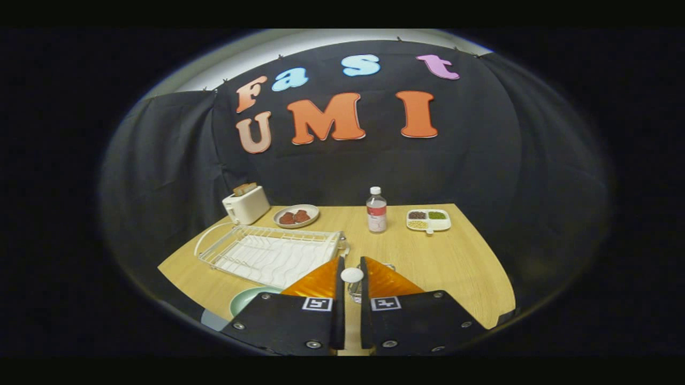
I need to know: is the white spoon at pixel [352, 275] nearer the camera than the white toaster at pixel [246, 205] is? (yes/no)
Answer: Yes
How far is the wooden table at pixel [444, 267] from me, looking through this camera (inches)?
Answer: 14.3 in
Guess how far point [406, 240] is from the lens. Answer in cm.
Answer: 50.2 cm
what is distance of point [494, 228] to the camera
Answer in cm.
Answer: 69.6 cm
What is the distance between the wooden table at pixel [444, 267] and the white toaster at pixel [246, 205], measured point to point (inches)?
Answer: 29.4 in
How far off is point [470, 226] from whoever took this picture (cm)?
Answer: 50.3 cm
